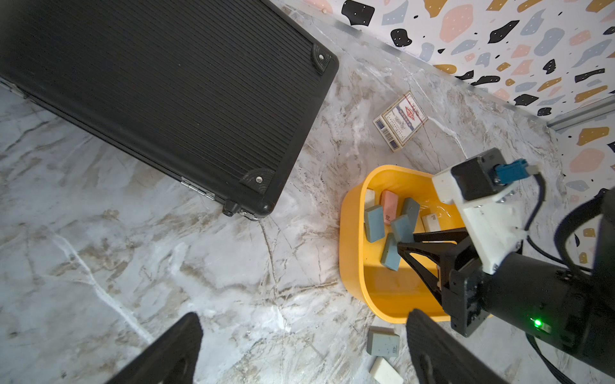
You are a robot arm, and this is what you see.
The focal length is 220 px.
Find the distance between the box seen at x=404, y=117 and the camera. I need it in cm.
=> 34.6 cm
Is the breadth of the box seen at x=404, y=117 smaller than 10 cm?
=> yes
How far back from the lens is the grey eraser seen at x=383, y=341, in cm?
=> 27.6 cm
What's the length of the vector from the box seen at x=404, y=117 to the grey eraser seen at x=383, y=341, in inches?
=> 12.0 in
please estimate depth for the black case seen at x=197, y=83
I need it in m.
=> 0.196 m
